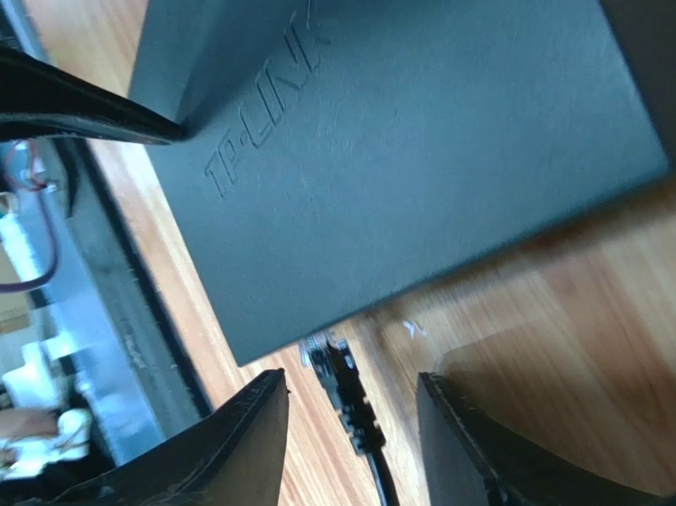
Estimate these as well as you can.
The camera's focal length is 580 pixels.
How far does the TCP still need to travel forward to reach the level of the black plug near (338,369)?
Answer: about 0.007 m
